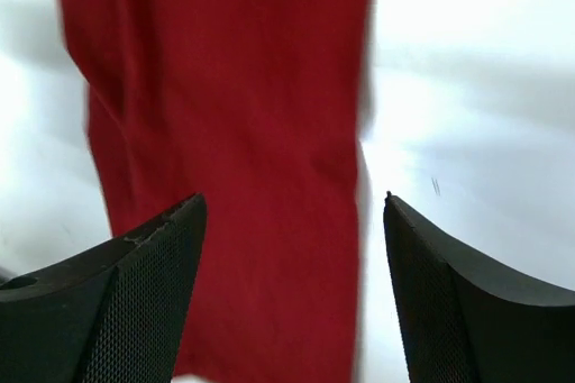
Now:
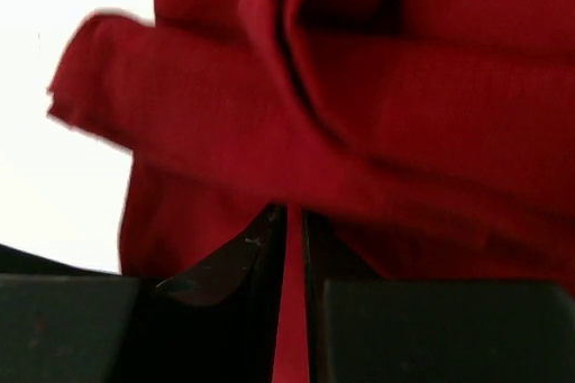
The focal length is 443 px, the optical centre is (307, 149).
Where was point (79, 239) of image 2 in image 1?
[7, 146]
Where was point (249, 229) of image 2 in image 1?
on the gripper
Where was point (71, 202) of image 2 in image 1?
out of view
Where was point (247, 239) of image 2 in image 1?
on the gripper
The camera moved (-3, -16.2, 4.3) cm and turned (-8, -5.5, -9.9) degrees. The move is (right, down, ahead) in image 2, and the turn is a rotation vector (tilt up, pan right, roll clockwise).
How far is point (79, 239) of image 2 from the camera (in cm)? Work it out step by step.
In image 1: (7, 146)
Lens distortion: small
Corrected for the turn = (7, 146) rotated by (8, 5.5, 9.9) degrees = (70, 40)
Parallax in y = 40 - 239 = -199 px
Pixels from centre = 40 - 149 = -109 px
Depth = (focal length · move down - pixels from centre · move ahead) / parallax = (443 · (-16.2) - (-109) · 4.3) / (-199) = (-7176.6 - (-468.7)) / (-199) = -6707.9 / (-199) = 33.7 cm
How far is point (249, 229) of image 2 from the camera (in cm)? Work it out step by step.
In image 1: it moves with the camera, so can't triangulate
Depth ≈ 11.1 cm
